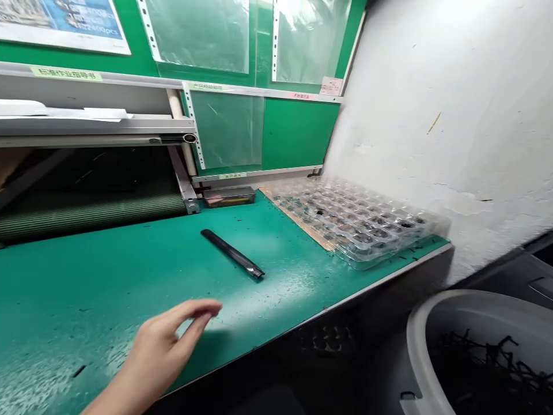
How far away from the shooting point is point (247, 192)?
0.692 meters

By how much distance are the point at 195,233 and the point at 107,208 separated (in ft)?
0.855

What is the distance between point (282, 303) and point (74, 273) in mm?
450

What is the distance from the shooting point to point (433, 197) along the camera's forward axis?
1.938 feet

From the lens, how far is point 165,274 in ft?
1.285

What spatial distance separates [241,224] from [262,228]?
0.069 meters

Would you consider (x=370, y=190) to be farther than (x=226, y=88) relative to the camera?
Yes

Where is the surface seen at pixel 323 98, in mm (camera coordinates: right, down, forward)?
(162, -510, 652)

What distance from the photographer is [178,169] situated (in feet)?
2.297

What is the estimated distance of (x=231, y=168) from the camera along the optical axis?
1.016 metres

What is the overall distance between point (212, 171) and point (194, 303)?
0.837 m

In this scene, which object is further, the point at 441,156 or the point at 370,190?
the point at 370,190

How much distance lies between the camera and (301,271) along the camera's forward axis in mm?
428

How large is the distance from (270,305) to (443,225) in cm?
61.1

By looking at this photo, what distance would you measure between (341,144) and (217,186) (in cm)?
58.7

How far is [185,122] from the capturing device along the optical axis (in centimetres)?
40.8

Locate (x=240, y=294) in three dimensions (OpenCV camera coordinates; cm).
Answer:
(-7.4, 23.1, 36.5)

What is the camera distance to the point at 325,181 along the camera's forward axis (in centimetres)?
82.3

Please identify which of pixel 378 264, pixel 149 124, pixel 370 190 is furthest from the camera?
pixel 370 190

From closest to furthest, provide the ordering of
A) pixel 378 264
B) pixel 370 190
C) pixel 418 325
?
1. pixel 378 264
2. pixel 418 325
3. pixel 370 190

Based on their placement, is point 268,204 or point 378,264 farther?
point 268,204

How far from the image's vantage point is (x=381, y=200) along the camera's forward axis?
66.3cm

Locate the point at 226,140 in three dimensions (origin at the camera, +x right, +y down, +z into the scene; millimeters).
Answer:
(-163, -288, 585)
